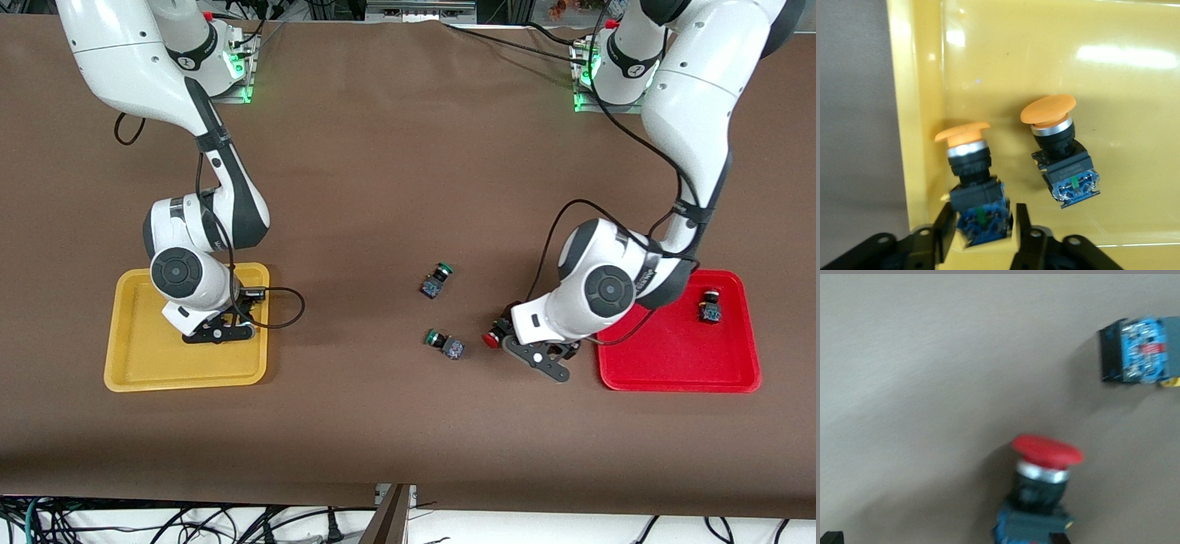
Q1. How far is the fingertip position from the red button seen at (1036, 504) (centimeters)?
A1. 5.3

